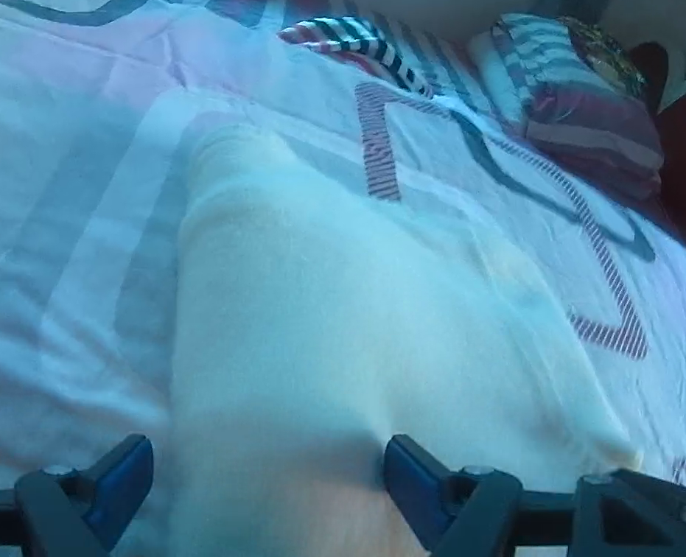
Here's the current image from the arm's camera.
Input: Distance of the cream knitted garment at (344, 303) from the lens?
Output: 18.2cm
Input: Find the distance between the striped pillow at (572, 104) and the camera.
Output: 138.2cm
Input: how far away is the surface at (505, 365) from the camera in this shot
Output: 21.5cm
